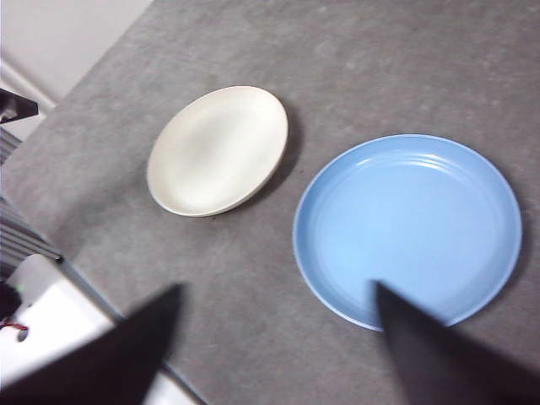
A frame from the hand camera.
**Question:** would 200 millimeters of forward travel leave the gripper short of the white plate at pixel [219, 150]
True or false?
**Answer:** true

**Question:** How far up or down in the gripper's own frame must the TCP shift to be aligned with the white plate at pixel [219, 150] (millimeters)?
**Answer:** Shift 50 millimeters down.

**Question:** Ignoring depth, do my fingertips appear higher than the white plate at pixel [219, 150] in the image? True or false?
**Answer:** False.

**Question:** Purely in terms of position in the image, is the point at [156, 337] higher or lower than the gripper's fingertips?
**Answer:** The point at [156, 337] is lower in the image.

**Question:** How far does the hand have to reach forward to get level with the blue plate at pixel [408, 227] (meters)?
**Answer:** That'd be 0.229 meters.

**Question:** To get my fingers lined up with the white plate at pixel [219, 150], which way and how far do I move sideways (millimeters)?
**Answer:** 77 millimeters to the left, roughly.

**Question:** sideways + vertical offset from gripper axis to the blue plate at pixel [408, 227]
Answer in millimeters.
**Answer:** It's 127 millimeters to the right and 84 millimeters down.

